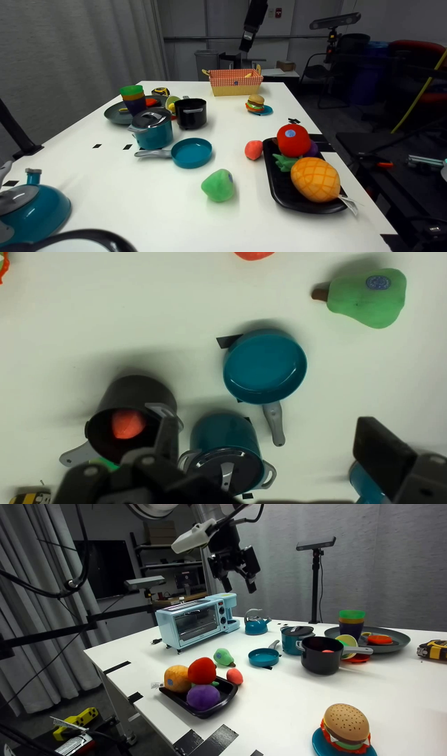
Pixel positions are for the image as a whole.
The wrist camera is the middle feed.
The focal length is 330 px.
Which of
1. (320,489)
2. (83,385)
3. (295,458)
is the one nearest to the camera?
(83,385)

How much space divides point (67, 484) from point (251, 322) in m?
0.364

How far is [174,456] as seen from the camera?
0.128m

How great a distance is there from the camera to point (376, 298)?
37.6cm

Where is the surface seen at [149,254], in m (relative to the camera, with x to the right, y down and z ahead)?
(-0.086, -0.143, 0.379)

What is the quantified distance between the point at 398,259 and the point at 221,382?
0.268 metres

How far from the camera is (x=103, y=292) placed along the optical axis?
398mm

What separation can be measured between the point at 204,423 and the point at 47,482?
13.06 inches

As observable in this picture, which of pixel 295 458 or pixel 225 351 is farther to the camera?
pixel 295 458

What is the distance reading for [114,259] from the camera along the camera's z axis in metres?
0.378

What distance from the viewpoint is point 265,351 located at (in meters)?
0.456

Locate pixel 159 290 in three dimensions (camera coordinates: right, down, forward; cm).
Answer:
(-8.0, -10.8, 40.3)

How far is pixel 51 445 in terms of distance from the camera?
534mm

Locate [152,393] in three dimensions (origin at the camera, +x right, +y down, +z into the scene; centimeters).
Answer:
(-9.3, 2.0, 42.3)

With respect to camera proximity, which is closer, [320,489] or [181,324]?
[181,324]

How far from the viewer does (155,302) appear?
1.348 feet

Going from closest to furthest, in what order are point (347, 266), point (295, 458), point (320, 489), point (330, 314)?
point (347, 266)
point (330, 314)
point (295, 458)
point (320, 489)

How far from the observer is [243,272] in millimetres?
399

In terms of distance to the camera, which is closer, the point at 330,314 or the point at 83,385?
the point at 330,314

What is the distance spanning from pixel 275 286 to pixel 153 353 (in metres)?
0.183

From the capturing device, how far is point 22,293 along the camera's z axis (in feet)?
1.282

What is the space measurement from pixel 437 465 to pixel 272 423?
1.282 feet

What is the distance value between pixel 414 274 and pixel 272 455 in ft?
1.127
